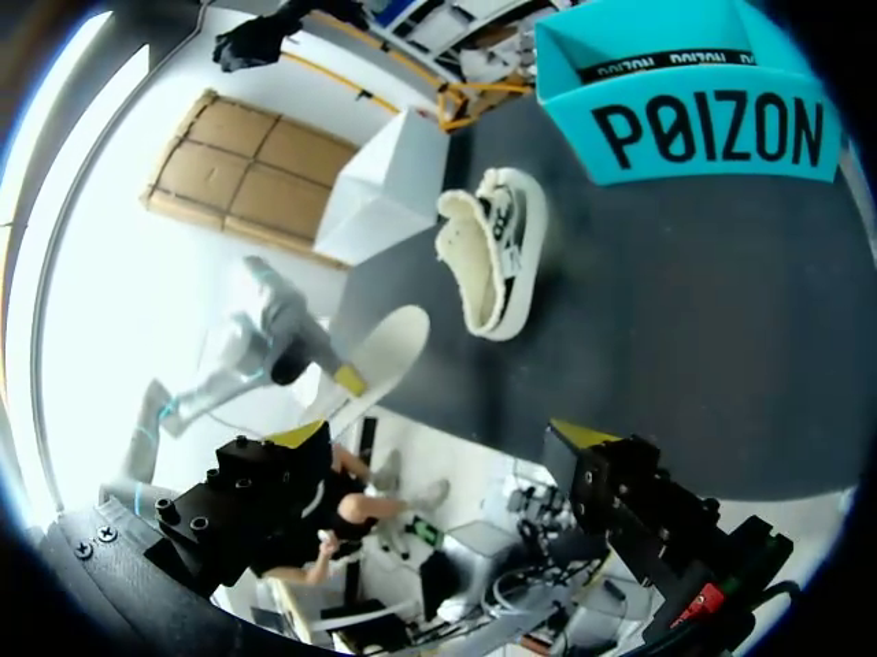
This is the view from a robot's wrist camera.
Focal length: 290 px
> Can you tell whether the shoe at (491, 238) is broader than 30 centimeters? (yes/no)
No.
